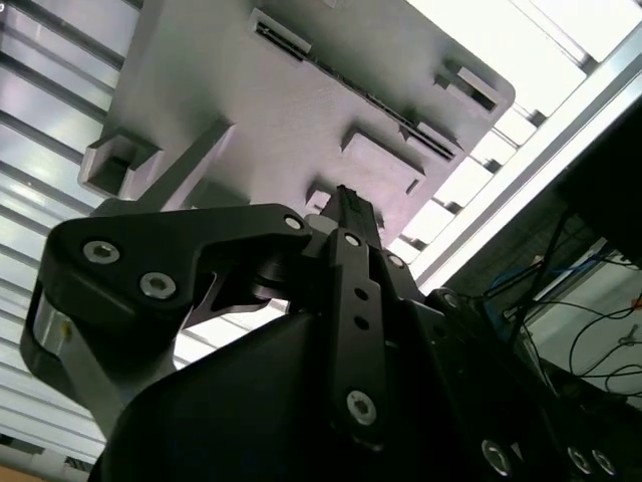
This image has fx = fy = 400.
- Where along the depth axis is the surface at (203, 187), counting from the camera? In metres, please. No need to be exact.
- approx. 0.28 metres
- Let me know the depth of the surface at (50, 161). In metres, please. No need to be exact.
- approx. 0.29 metres
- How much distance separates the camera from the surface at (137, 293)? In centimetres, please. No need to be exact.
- approx. 7 centimetres
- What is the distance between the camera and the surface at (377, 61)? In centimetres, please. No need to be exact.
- approx. 24 centimetres
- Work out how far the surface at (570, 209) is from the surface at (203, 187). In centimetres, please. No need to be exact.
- approx. 121 centimetres
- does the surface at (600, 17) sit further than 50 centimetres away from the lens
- no
